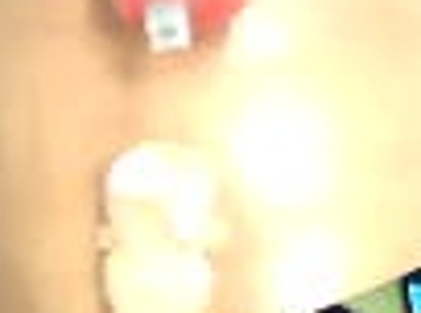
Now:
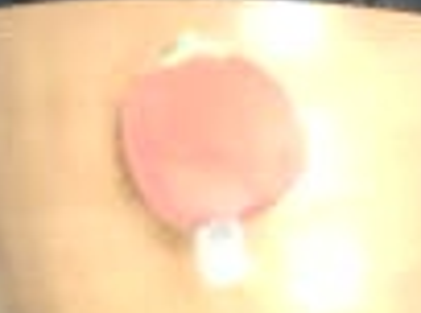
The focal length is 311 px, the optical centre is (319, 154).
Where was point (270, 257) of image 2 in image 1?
[221, 94]
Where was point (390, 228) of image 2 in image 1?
[345, 95]
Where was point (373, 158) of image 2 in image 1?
[325, 29]
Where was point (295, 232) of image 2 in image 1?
[247, 76]
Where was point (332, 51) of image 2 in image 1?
out of view
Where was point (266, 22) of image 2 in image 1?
out of view
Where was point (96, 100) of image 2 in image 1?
out of view
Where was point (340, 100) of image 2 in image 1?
out of view
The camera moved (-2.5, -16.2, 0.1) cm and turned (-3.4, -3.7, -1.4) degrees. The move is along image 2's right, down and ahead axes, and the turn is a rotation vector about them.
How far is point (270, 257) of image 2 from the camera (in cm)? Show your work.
In image 1: (221, 94)
Lens distortion: small
Corrected for the turn = (221, 94) rotated by (3.4, 3.7, 1.4) degrees = (243, 74)
Disparity in y = 74 − 257 = -183 px
Pixels from centre = 74 − 154 = -80 px
Depth = (focal length × move down − pixels from centre × move ahead) ÷ disparity = (311 × (-16.2) − (-80) × 0.1) ÷ (-183) = (-5038.2 − (-8)) ÷ (-183) = -5030.2 ÷ (-183) = 27.5 cm
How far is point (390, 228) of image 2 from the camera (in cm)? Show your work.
In image 1: (345, 95)
Lens distortion: small
Corrected for the turn = (345, 95) rotated by (3.4, 3.7, 1.4) degrees = (368, 76)
Disparity in y = 76 − 228 = -152 px
Pixels from centre = 76 − 154 = -78 px
Depth = (focal length × move down − pixels from centre × move ahead) ÷ disparity = (311 × (-16.2) − (-78) × 0.1) ÷ (-152) = (-5038.2 − (-7.8)) ÷ (-152) = -5030.4 ÷ (-152) = 33.1 cm
